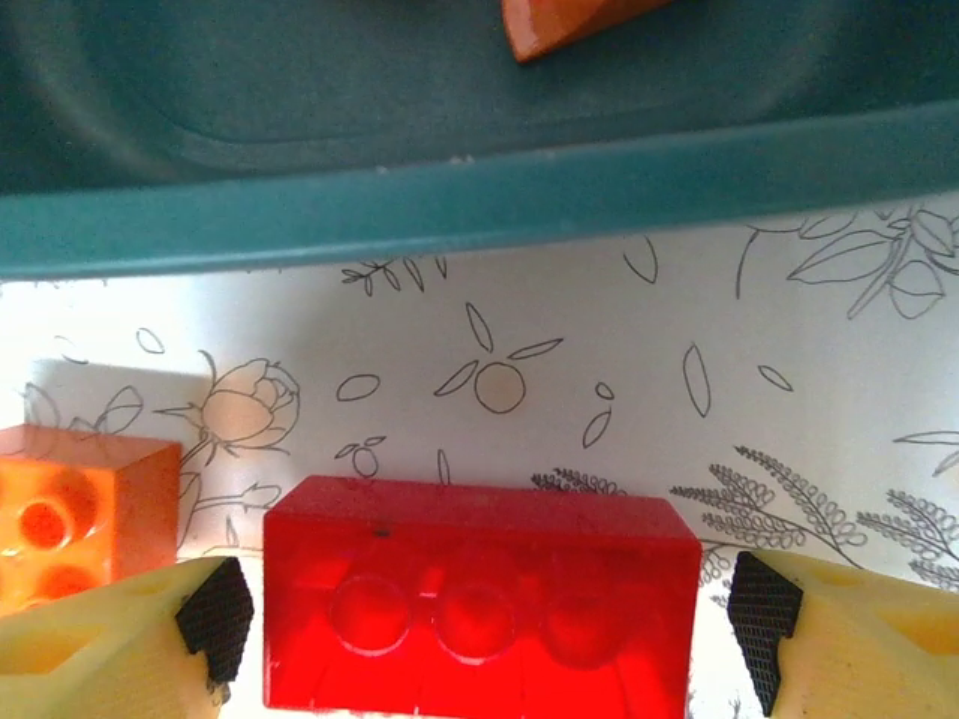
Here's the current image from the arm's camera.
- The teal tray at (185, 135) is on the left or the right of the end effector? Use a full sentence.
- For alignment with the teal tray at (185, 135), the direction of travel is left.
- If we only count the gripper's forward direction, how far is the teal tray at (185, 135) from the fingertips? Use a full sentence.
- In the pointing direction, the distance still to close between the jaws and the teal tray at (185, 135) is 4 cm.
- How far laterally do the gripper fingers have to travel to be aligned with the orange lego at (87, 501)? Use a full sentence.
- The lateral offset of the orange lego at (87, 501) from the gripper fingertips is 6 cm to the left.
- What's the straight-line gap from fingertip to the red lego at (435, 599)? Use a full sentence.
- The red lego at (435, 599) lies roughly 1 cm from the fingertips.
